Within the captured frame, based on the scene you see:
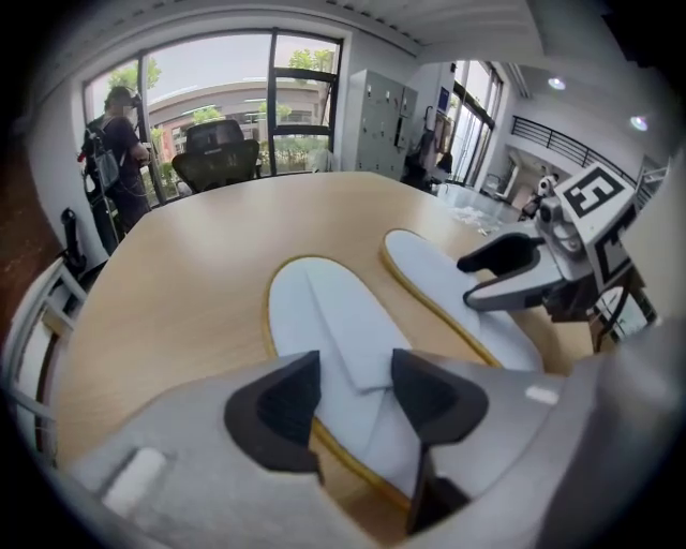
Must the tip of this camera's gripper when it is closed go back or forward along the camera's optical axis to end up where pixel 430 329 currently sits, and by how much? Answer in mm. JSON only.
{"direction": "forward", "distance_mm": 24}

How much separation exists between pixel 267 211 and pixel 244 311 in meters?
0.232

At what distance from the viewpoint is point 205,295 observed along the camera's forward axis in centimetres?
13.5

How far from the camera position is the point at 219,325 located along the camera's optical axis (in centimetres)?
11.5

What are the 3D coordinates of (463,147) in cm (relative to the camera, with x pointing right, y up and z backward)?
(326.5, 358.5, -334.3)

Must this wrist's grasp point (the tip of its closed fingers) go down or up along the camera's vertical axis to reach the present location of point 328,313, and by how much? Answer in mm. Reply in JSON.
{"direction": "up", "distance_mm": 23}

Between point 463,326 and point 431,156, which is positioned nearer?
point 463,326

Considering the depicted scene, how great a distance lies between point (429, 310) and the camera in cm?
15.0

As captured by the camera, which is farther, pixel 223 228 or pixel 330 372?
pixel 223 228

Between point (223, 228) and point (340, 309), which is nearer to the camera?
point (340, 309)

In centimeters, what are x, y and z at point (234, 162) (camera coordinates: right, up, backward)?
(-68.4, 65.2, -72.5)

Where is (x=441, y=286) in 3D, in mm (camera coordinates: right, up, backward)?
(87, -14, -141)

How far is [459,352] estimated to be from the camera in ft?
0.384

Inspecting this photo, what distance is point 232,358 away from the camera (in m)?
0.098

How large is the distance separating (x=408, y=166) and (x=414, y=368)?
3.427 metres

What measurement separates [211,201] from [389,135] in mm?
2316

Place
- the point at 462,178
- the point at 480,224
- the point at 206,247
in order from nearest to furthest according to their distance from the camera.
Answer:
1. the point at 206,247
2. the point at 480,224
3. the point at 462,178

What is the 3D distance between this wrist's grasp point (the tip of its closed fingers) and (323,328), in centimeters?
3.0

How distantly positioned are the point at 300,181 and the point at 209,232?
1.162 feet

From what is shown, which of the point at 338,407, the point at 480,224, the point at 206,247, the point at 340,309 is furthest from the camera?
the point at 480,224

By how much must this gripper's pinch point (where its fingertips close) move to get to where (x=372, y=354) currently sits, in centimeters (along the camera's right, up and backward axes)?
(0.8, -0.3, 0.7)

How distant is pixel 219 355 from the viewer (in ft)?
0.320

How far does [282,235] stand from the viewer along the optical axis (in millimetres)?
229

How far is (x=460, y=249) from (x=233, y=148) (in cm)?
112.1

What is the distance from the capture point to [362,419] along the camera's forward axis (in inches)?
3.04

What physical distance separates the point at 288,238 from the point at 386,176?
2.439 m

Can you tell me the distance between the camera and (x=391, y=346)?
0.351 feet
